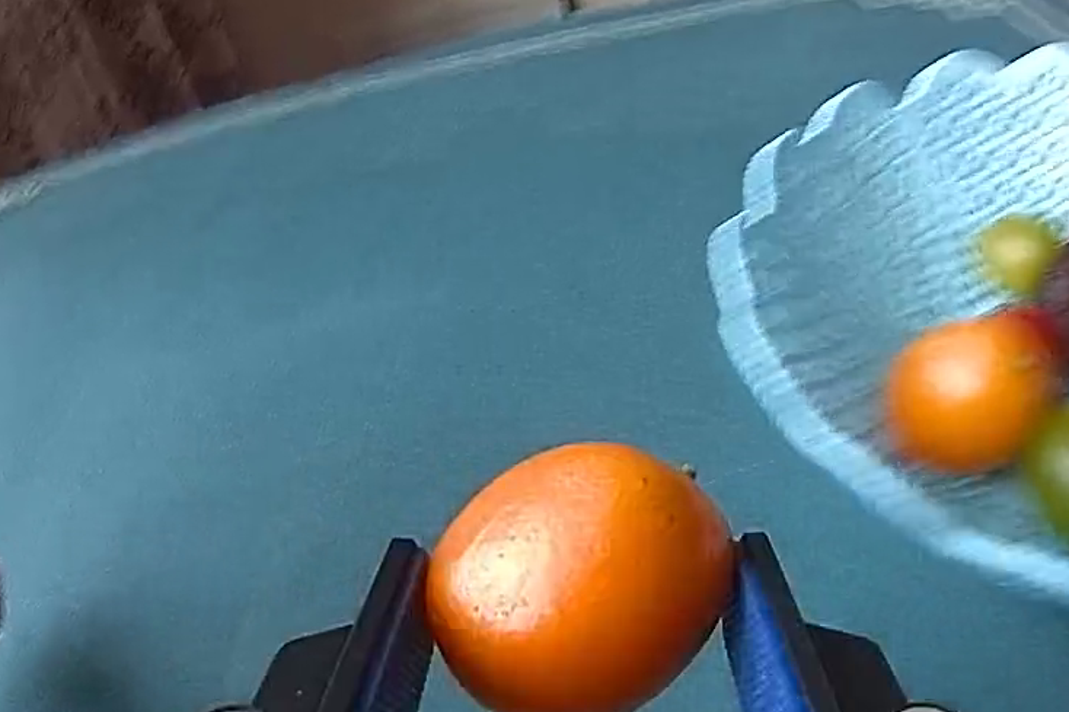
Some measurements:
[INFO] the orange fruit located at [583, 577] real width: 3.8 centimeters
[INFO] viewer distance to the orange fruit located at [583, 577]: 10.1 centimeters
